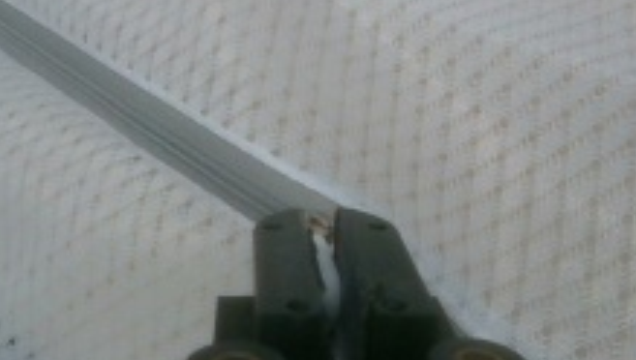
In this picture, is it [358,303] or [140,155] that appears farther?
[140,155]

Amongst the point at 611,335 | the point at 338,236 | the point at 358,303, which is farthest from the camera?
the point at 611,335

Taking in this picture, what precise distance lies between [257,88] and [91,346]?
0.087 metres

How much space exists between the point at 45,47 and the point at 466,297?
0.160m

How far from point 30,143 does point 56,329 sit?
0.192 feet

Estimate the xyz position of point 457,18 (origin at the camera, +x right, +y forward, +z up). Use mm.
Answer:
(36, 174, 42)

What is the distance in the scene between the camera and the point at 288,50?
0.185 metres

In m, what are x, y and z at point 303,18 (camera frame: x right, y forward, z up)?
(-0.005, 0.186, 0.046)

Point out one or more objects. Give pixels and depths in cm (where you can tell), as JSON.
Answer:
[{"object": "closed zipper", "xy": [68, 65], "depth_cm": 20.7}, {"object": "mesh", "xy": [588, 88]}]

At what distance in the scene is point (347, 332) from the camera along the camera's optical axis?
0.281 feet

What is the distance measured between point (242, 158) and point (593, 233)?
9.1 centimetres

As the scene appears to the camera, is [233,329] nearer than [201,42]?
Yes

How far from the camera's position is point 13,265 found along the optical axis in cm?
17.7

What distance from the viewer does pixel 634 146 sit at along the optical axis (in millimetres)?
151

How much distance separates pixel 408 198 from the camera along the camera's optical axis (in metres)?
0.163

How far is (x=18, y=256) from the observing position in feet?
0.580

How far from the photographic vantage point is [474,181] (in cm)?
15.8

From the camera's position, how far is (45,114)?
19.5 cm
